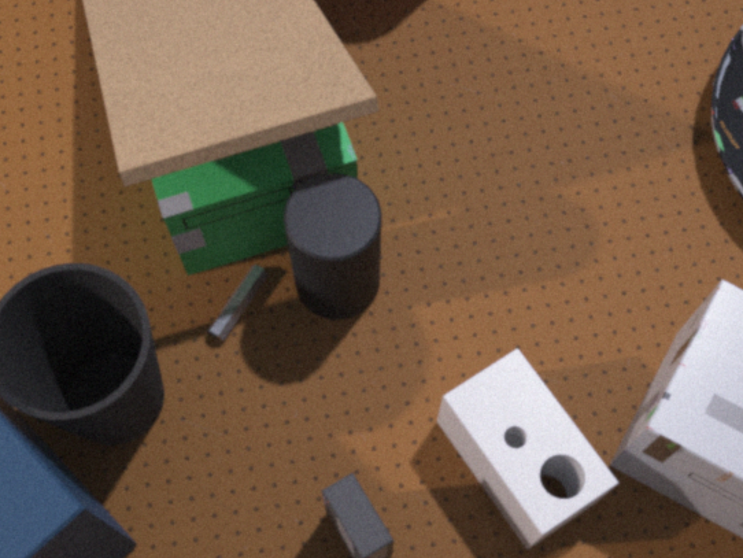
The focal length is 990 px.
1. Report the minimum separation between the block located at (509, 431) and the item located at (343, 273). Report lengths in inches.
About 2.7 in
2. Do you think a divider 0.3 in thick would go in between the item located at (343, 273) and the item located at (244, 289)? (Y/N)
Y
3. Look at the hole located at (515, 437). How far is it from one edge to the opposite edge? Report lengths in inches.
About 0.4 in
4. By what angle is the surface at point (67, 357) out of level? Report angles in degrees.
About 83 degrees
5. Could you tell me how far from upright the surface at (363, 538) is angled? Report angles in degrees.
About 90 degrees
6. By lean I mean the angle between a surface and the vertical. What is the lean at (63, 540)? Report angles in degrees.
About 0 degrees
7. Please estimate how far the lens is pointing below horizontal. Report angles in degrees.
About 66 degrees
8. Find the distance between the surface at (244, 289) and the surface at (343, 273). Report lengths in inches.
About 2.8 in
